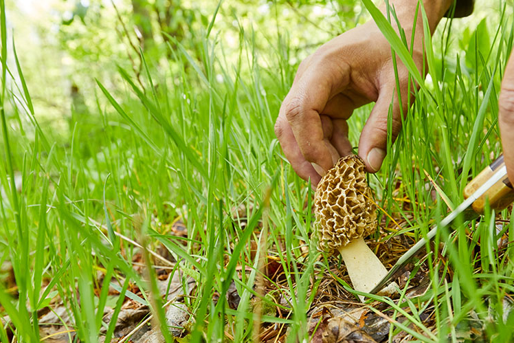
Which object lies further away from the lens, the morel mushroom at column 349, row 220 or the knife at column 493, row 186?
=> The morel mushroom is the farther one.
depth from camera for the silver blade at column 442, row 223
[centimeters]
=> The depth is 25.1 centimeters.
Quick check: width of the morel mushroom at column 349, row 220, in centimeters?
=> Looks like 4.1 centimeters.
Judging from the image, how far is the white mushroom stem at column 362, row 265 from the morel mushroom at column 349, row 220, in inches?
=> Approximately 1.2 inches.
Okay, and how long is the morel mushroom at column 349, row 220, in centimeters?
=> I'd say 8.9 centimeters.
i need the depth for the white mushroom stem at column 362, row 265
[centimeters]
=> It's 29.5 centimeters away.
